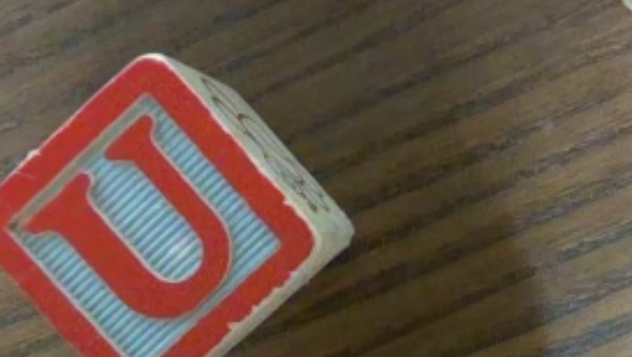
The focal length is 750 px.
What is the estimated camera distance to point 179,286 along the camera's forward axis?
8.6 centimetres

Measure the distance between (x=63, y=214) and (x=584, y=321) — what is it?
72 millimetres

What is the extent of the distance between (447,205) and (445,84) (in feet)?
0.058

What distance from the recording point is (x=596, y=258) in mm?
107

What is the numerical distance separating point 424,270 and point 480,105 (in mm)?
26

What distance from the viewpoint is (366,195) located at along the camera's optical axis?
0.113m

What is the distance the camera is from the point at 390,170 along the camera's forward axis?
113 mm

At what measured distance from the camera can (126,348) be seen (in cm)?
8.8

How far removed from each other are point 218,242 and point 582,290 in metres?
0.055

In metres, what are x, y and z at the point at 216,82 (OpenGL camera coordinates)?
(-0.013, 0.013, -0.108)

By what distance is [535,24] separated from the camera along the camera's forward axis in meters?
0.110

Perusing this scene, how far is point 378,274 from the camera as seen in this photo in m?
0.113

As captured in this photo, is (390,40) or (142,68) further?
(390,40)

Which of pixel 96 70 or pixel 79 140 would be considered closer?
pixel 79 140

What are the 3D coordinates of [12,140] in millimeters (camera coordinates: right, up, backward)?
(-45, 5, -122)

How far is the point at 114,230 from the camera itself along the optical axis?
0.289 feet

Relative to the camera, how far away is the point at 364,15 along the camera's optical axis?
4.49 inches

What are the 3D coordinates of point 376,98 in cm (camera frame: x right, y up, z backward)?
(0.9, 1.2, -11.3)

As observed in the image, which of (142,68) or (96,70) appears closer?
(142,68)

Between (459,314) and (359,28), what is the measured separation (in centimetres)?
4.5

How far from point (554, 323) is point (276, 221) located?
0.049m
